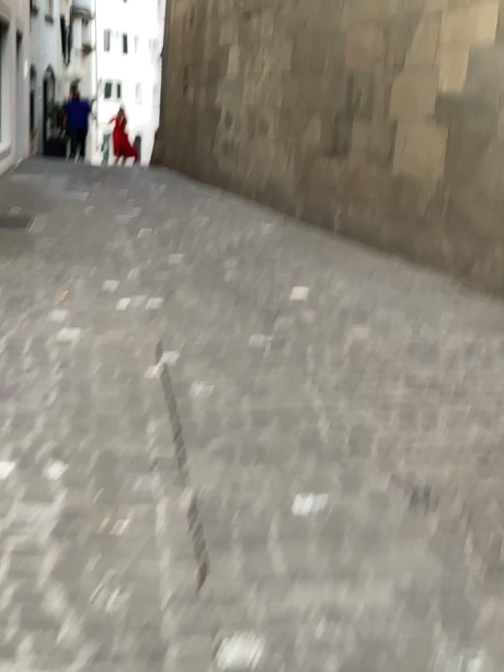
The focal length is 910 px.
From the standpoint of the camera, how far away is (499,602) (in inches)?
94.2

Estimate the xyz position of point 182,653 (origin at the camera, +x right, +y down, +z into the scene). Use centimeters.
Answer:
(-16, 71, 213)

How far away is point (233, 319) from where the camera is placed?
16.1ft

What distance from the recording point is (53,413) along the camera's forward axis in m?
3.51

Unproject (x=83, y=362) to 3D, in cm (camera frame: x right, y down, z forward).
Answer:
(-77, 12, 415)

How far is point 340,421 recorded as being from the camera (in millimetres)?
3581

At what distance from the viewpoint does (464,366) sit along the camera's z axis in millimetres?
4220

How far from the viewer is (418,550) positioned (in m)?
2.63

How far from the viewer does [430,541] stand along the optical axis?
2689mm

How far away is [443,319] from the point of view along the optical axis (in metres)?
4.87

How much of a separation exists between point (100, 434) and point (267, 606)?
1.22 m

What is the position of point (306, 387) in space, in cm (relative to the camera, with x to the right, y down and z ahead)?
(23, 22, 395)

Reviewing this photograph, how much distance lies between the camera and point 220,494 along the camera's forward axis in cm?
293
